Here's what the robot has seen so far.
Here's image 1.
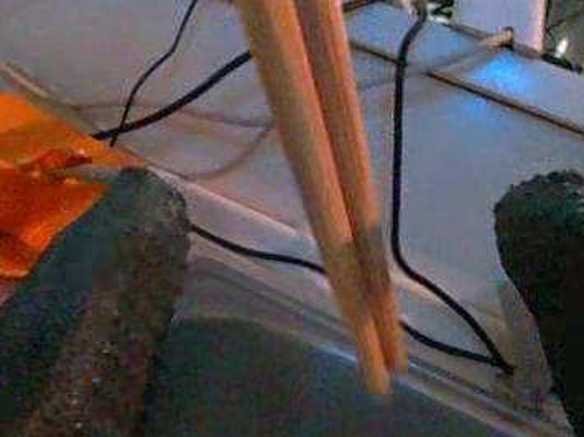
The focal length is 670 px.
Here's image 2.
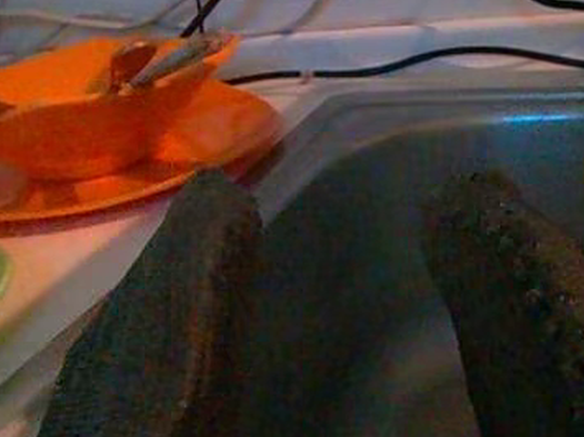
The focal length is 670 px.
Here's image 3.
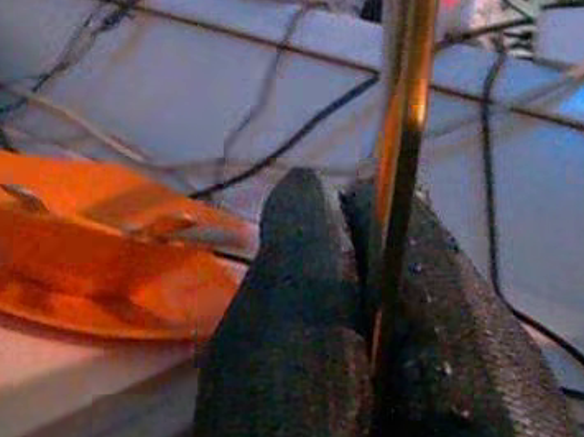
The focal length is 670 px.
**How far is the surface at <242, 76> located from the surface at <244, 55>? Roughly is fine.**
19 mm

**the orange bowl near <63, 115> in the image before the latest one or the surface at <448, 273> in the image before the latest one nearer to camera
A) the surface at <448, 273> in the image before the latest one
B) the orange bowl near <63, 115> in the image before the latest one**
A) the surface at <448, 273> in the image before the latest one

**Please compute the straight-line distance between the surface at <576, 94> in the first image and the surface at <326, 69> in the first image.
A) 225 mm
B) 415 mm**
B) 415 mm

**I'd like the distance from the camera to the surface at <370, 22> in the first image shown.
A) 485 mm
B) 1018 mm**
A) 485 mm

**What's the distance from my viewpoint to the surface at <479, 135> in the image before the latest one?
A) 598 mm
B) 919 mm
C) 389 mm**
C) 389 mm

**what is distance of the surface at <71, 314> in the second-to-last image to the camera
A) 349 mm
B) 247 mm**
B) 247 mm

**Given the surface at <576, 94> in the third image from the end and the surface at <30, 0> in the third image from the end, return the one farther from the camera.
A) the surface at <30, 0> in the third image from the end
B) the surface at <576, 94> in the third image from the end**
A) the surface at <30, 0> in the third image from the end

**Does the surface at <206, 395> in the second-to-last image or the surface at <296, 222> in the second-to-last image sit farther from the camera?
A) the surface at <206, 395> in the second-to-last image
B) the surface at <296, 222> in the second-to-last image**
B) the surface at <296, 222> in the second-to-last image

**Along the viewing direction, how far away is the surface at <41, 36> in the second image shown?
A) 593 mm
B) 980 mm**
A) 593 mm

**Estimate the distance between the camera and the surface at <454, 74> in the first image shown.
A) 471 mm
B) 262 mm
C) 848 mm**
A) 471 mm

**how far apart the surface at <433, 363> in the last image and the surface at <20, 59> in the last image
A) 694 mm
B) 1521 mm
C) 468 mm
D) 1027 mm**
A) 694 mm

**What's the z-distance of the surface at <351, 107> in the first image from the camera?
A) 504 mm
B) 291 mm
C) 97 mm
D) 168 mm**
C) 97 mm

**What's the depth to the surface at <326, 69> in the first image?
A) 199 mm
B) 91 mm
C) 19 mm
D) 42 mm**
B) 91 mm

